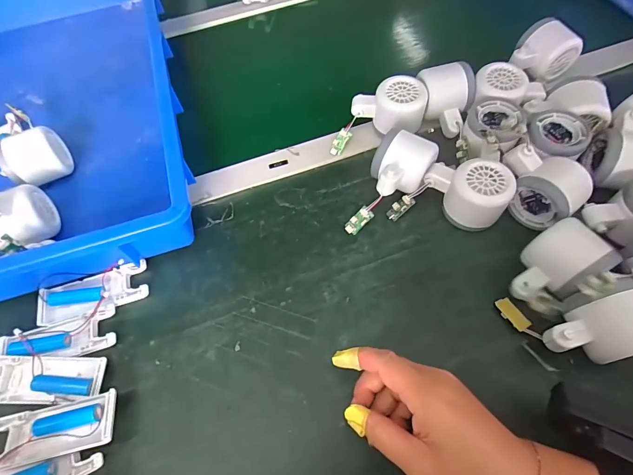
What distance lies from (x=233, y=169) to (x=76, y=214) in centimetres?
18.2

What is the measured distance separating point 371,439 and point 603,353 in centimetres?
19.9

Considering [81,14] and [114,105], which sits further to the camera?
[81,14]

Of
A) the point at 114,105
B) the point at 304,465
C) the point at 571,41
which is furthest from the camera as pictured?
the point at 114,105

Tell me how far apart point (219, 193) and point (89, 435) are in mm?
257

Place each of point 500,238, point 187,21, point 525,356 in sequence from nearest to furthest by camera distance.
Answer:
point 525,356
point 500,238
point 187,21

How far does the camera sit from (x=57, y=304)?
1.183ft

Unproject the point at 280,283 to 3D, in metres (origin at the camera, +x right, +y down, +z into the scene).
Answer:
(-0.037, 0.047, 0.365)

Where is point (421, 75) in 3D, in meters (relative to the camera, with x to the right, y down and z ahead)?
(0.123, -0.189, 0.424)

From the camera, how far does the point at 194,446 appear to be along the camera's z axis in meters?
0.299

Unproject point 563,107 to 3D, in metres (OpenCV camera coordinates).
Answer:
(0.270, -0.142, 0.395)

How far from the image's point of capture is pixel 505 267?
34.7 cm

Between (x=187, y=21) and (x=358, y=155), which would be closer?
(x=358, y=155)

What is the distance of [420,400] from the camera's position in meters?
0.243

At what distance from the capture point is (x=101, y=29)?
583mm

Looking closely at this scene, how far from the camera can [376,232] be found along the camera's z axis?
0.389 metres

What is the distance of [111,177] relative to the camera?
43.5cm

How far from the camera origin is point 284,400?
0.313 metres

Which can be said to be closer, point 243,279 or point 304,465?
point 304,465

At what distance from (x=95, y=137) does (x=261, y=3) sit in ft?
1.130

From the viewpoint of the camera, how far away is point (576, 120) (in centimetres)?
37.4

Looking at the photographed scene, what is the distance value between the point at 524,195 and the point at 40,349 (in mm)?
482

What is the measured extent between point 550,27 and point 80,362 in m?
0.624
